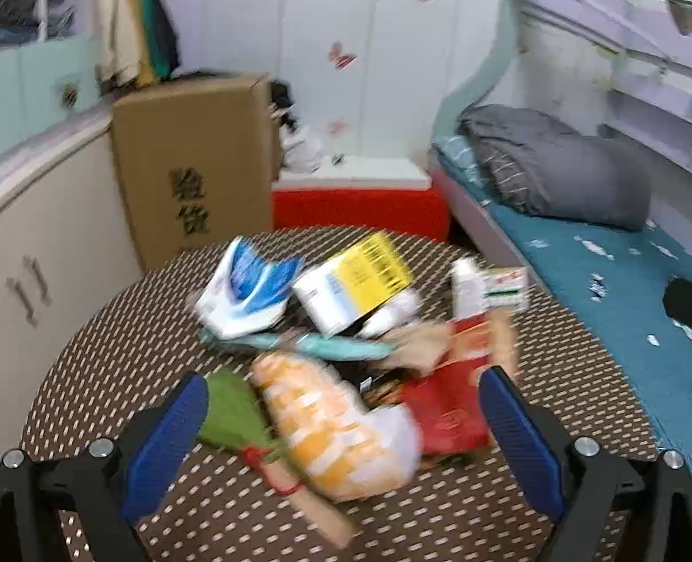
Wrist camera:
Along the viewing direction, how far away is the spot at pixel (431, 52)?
~136.2 centimetres
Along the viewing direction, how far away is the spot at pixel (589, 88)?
~146.4 centimetres
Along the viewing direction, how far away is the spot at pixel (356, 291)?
~29.5 centimetres
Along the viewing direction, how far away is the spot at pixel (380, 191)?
~143.2 centimetres
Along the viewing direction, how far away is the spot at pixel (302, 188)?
~138.4 centimetres
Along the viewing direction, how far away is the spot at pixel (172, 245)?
~104.0 centimetres
